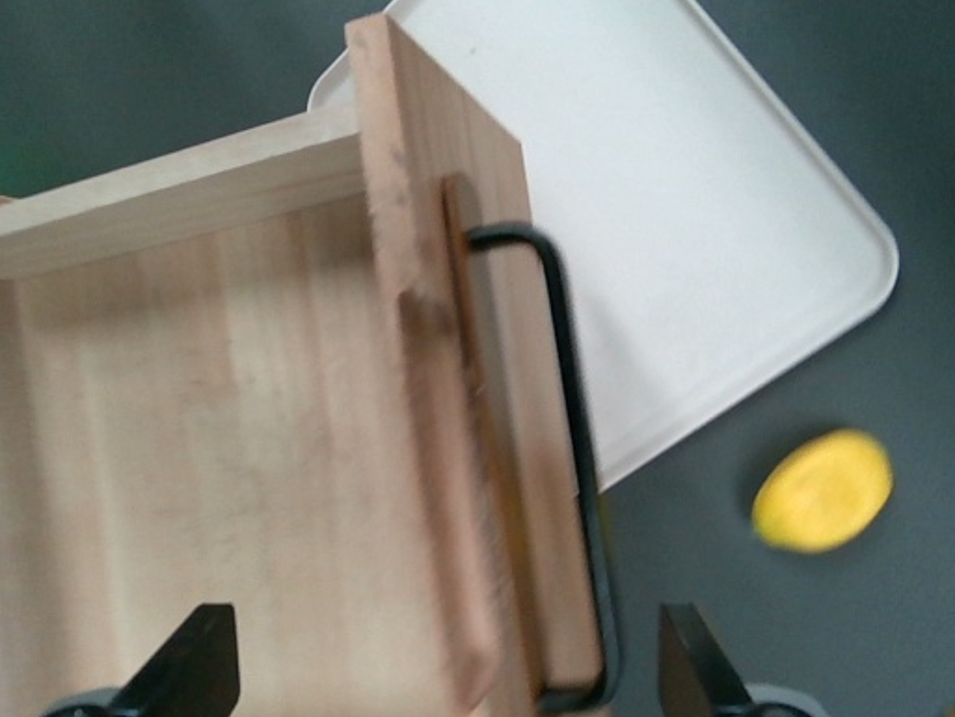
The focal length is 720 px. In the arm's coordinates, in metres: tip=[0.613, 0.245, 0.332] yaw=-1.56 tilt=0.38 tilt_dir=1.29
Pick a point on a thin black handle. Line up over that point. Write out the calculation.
Thin black handle: pixel (594, 695)
Where the gripper would land: (663, 434)
Gap right in the image ~ 0.010 m, ignoring height (the point only appears left of the landing spot because of the viewpoint)
Gap up in the image ~ -0.061 m
Image right, in the arm's axes = (cos(yaw), sin(yaw)) = (cos(-1.56), sin(-1.56)) = (0.011, -1.000)
Image up, in the arm's axes = (-sin(yaw), cos(yaw)) = (1.000, 0.011)
Move = gap right * image right + gap up * image up = 0.010 * (0.011, -1.000) + (-0.061) * (1.000, 0.011) = (-0.061, -0.011) m
New position = tip + move = (0.613, 0.245) + (-0.061, -0.011) = (0.552, 0.234) m
Distance to move = sqrt((-0.061)**2 + (-0.011)**2) = 0.062 m
Lined up before moving (within 0.02 m)? 0.062 >= 0.02, so no
